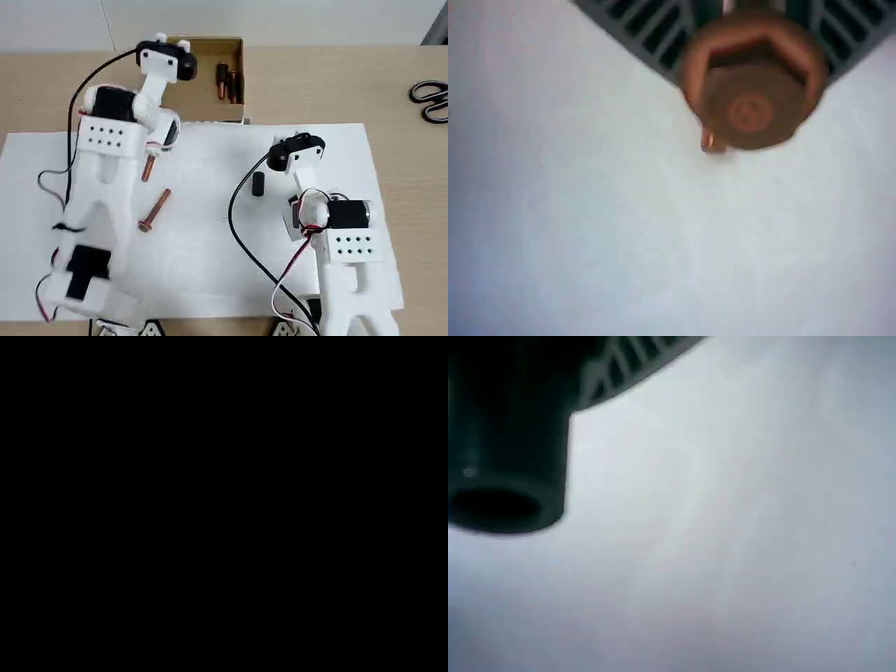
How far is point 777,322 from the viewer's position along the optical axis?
28.2cm

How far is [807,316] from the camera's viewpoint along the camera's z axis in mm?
278
